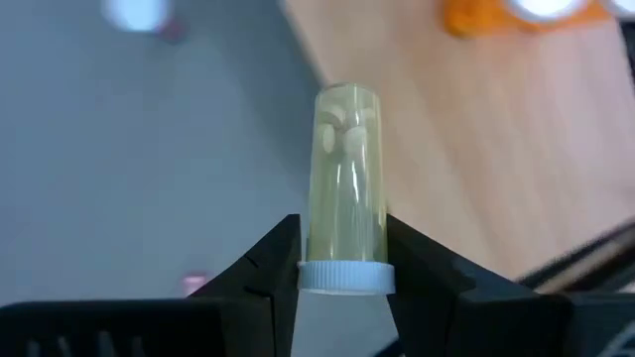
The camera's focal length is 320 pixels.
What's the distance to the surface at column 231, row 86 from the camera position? 246 mm
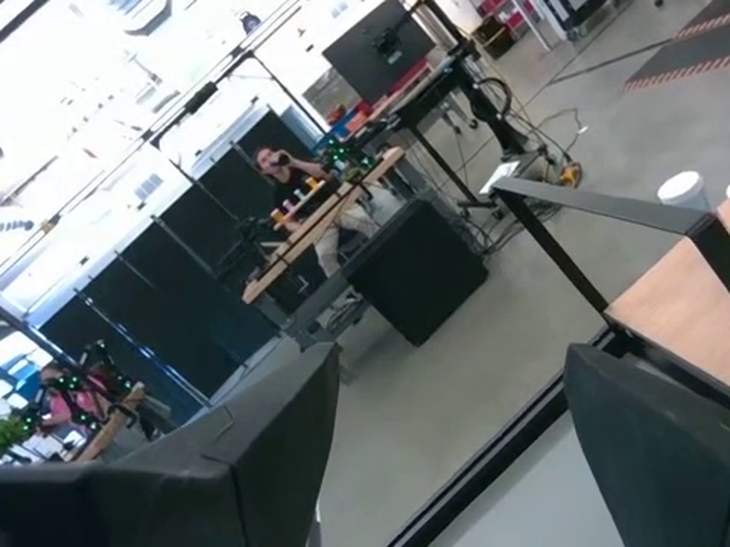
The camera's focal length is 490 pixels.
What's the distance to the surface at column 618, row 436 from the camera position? 80 mm
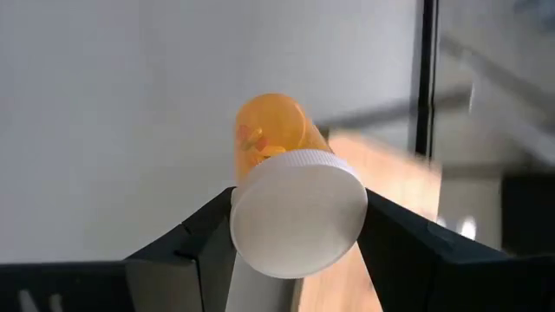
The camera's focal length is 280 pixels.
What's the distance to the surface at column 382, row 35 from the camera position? 401 mm
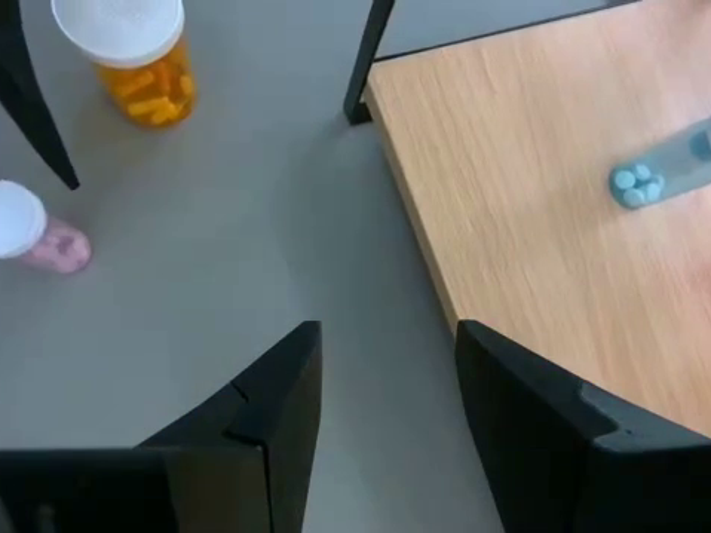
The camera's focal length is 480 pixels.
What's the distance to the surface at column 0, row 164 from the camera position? 220 mm
